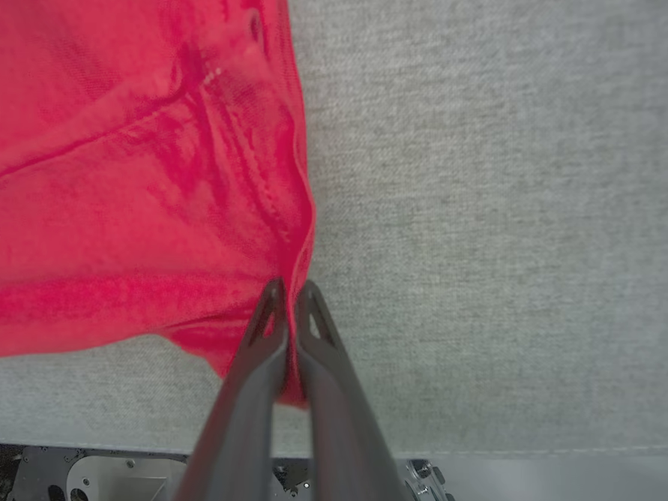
I want to know how far the spot at column 603, row 124 is from the camera. (Unit: meters) Tell me briefly. -> Roughly 0.102 m from the viewpoint.
Tell me which of the spot at column 142, row 343 and the spot at column 319, row 24 is more distant from the lens. Tell me briefly. -> The spot at column 142, row 343, I'd say.
Going by depth from the camera, is the spot at column 265, row 30 the nearer one relative to the spot at column 61, row 420? (Y/N) -> Y
